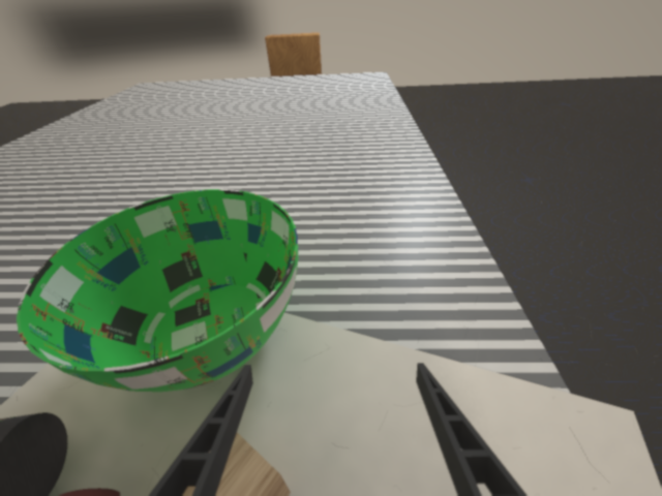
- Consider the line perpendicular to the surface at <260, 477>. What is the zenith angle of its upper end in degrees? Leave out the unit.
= 0
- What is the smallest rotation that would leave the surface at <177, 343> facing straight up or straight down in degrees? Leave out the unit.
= 0
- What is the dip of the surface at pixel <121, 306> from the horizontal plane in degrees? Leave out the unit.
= 63
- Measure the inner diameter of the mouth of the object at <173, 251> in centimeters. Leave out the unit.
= 17.5
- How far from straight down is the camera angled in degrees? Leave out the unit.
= 50
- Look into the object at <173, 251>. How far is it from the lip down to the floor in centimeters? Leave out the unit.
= 9.0
